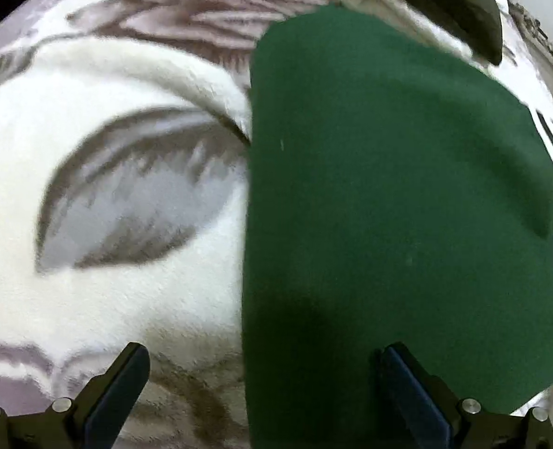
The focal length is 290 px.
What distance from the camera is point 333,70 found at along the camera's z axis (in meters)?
0.147

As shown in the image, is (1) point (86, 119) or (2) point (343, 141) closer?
(2) point (343, 141)

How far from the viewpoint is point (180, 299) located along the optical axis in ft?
0.543

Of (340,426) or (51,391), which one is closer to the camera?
(340,426)

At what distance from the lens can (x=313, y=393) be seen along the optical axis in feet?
0.326

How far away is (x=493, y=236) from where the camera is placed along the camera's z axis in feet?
0.393

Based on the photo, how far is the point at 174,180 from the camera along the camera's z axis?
0.616ft

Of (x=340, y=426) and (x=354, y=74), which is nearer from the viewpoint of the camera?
(x=340, y=426)

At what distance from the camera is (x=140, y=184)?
182mm

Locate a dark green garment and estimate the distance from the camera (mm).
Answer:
(391, 234), 120 mm

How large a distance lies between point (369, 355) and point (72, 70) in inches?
13.14

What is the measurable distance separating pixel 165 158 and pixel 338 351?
16.9cm

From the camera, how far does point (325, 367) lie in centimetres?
10.2

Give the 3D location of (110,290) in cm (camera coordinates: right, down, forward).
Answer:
(-10.7, 4.0, 15.8)

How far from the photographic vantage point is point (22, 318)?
0.137 metres

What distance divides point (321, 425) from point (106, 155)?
21.9 centimetres

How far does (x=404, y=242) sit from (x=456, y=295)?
35mm

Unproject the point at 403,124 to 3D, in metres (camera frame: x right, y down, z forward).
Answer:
(0.069, -0.056, 0.139)
